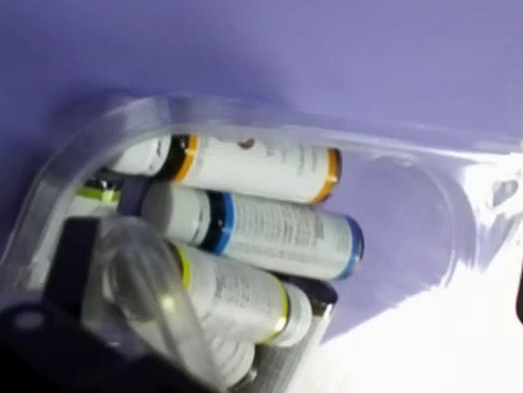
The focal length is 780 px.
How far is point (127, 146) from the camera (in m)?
0.220
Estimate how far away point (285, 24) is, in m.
0.245
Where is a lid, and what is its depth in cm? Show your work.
Pixel: (174, 210)
Edge pixels: (142, 205), (208, 220)
Size in the image = √((208 - 142)² + (220 - 205)²) = 68 px
Real size ≈ 2.0 cm
Depth = focal length × real size / size in the image = 780 × 2.0 / 68 = 22.9 cm
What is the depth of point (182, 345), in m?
0.194
